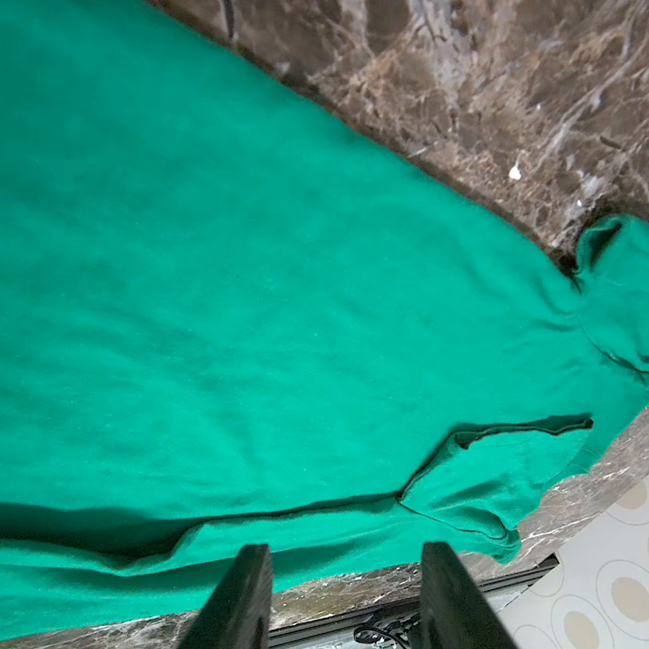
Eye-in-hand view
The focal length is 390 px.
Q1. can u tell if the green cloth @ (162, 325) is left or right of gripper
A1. left

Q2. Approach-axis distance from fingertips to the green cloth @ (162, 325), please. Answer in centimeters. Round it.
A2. 8 centimeters

